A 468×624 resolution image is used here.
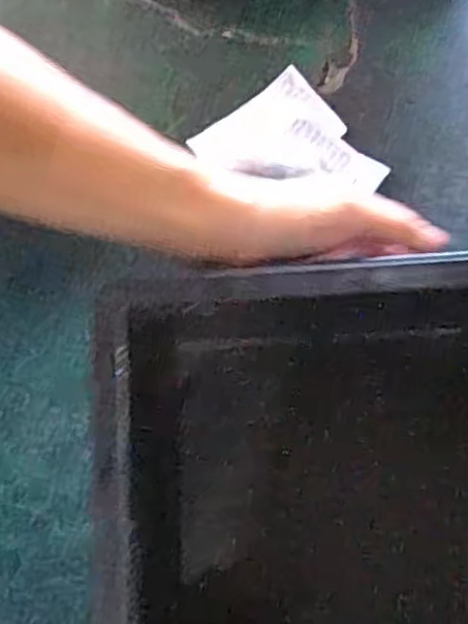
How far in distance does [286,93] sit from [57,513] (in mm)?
325

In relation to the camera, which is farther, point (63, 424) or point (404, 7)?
point (404, 7)

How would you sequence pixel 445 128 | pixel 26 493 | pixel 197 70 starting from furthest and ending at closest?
pixel 197 70 > pixel 445 128 > pixel 26 493

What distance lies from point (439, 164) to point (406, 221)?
8.53 inches

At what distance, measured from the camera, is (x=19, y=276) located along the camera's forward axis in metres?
0.513

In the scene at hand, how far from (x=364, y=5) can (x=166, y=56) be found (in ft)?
0.548

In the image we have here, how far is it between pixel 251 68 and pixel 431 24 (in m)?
0.152

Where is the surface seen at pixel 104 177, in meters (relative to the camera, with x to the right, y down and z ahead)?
(-0.052, -0.056, 0.303)

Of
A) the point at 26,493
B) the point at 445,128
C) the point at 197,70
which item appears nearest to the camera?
the point at 26,493

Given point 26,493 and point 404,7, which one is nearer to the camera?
point 26,493

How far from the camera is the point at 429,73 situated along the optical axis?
1.818 feet

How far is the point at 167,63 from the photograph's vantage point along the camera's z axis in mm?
599

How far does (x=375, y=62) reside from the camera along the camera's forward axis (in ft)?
1.839

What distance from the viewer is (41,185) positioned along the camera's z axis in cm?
30.1

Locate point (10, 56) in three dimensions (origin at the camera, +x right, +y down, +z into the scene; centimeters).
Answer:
(-8.7, -10.1, 29.0)

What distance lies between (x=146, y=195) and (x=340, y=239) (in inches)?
3.44

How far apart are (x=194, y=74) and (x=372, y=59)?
146 mm

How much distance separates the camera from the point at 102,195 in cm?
30.8

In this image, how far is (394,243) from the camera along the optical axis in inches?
13.29

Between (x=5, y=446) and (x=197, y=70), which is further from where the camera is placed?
(x=197, y=70)

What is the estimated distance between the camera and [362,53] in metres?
0.562

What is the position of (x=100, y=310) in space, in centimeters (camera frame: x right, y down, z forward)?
(-8.7, -0.3, 49.9)

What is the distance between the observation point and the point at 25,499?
18.72 inches
